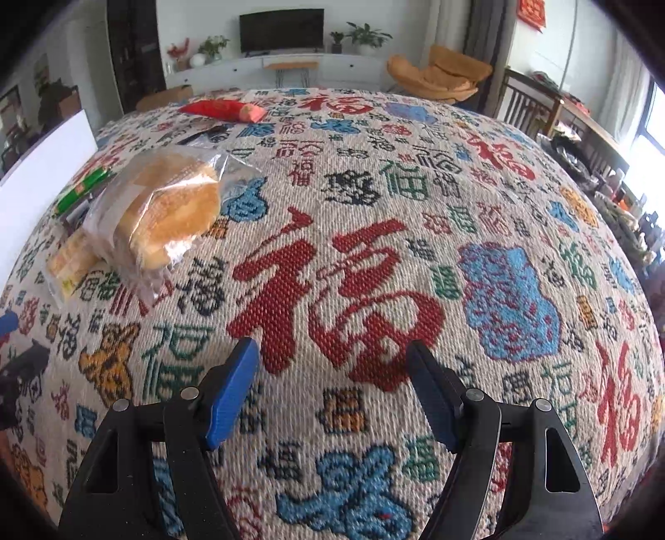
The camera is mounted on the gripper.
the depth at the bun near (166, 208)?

120 mm

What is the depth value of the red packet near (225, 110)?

277 mm

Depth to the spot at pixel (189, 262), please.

149 mm

